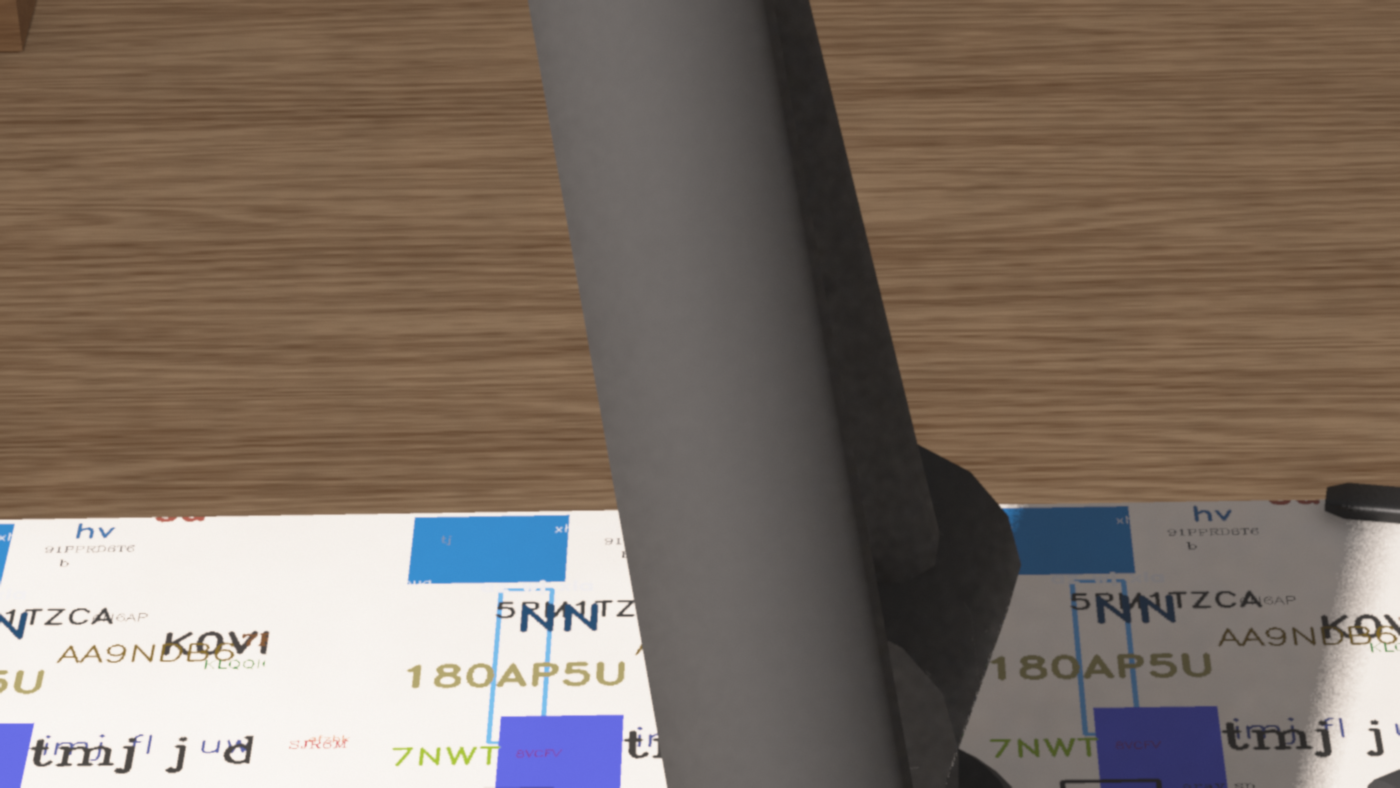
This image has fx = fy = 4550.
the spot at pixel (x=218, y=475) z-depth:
2.96m
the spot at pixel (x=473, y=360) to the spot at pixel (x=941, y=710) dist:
1.98m
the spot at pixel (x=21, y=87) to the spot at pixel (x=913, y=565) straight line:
2.35m
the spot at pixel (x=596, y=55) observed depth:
0.96m
